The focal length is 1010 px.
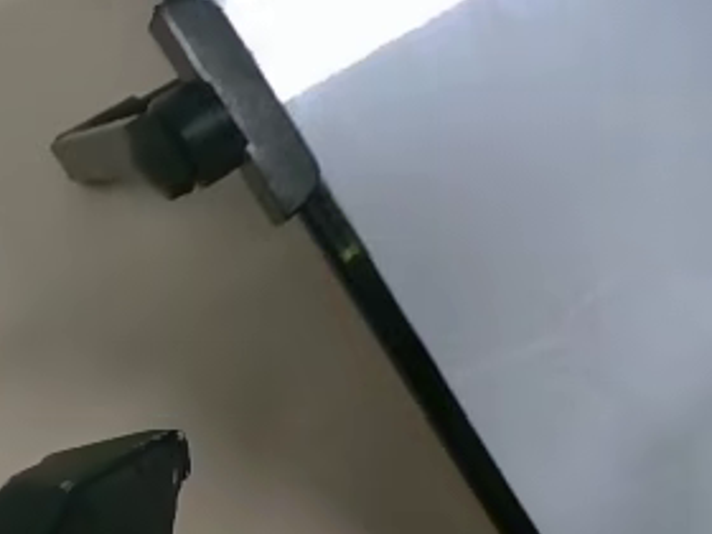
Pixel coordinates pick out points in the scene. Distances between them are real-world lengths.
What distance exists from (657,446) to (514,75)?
55 millimetres

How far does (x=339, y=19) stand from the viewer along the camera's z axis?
5.02 inches

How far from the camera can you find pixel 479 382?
0.130 meters

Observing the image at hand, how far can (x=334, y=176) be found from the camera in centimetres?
12.6

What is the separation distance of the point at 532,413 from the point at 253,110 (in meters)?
0.053

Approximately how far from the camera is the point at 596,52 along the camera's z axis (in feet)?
0.454

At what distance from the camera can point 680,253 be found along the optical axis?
0.140 meters

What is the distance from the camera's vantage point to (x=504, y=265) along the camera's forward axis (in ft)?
0.435

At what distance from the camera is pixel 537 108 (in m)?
0.135

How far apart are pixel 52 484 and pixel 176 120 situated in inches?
1.98

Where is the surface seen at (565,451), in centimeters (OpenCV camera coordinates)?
(2.9, 2.5, 13.3)

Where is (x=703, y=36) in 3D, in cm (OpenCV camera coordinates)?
(5.0, -3.3, 14.4)

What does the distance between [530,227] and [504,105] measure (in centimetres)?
1.6

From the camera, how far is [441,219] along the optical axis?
130mm

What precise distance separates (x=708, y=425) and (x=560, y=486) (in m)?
0.025

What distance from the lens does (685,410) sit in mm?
139

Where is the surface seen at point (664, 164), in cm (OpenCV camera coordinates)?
(4.4, -1.4, 14.1)

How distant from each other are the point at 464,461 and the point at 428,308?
2.1 cm
